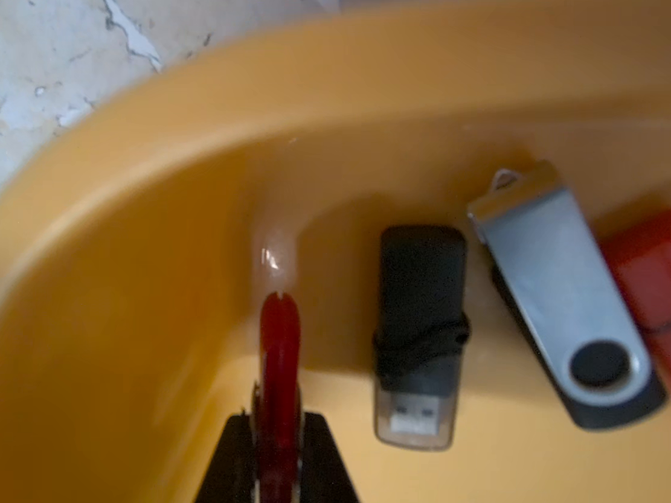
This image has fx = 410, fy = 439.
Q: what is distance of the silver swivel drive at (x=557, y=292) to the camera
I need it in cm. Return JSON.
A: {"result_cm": 9.0}
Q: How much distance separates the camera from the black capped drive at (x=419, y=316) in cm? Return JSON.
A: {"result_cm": 9.6}
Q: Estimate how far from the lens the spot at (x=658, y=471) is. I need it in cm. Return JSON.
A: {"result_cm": 12.2}
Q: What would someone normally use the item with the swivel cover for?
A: Storing and transferring computer files.
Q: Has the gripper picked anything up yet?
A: No, it doesn't appear to be holding anything.
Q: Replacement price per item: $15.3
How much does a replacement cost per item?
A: $15.3
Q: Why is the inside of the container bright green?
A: It's not green; it's yellow-orange.
